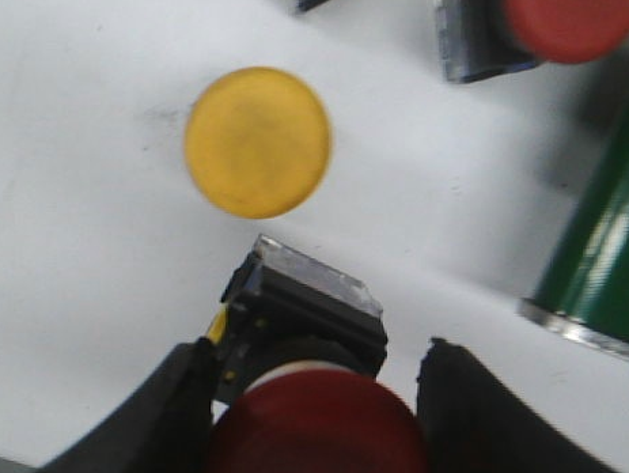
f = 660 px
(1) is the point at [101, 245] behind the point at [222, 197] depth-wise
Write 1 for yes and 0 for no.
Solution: 1
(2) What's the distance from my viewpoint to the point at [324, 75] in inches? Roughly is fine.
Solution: 9 inches
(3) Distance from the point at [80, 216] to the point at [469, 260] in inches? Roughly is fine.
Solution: 6 inches
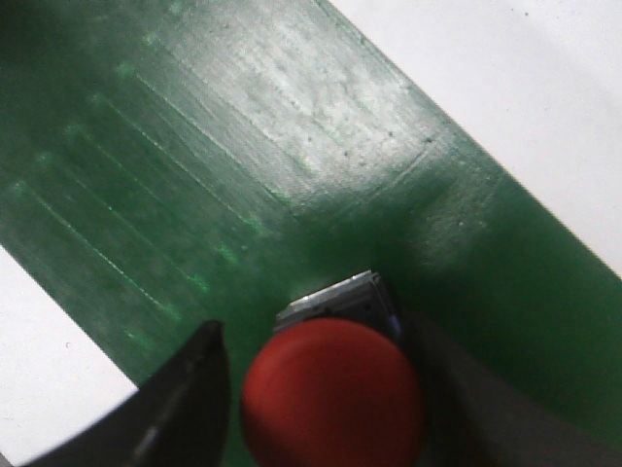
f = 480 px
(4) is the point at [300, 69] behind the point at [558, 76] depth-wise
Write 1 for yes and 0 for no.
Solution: 0
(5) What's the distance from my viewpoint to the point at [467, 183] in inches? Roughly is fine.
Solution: 6 inches
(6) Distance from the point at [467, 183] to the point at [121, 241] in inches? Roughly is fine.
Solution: 5 inches
